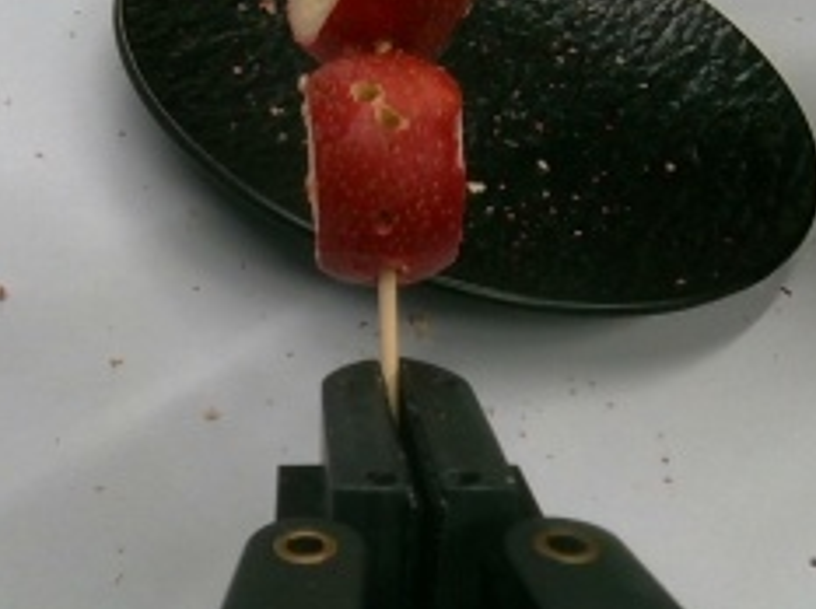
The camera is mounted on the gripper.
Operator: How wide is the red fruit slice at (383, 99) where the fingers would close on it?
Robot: 1.9 cm
